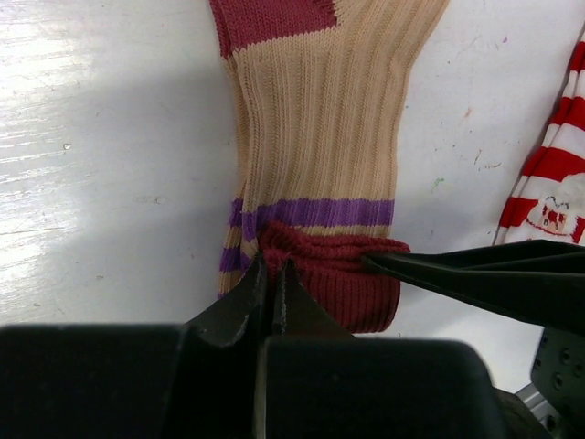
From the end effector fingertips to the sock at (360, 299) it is 1.5 inches.
